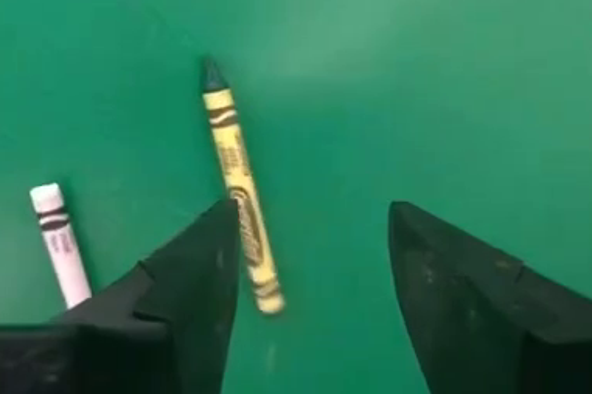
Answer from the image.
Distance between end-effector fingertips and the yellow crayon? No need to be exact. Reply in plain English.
The fingertips are 5 cm from the yellow crayon.
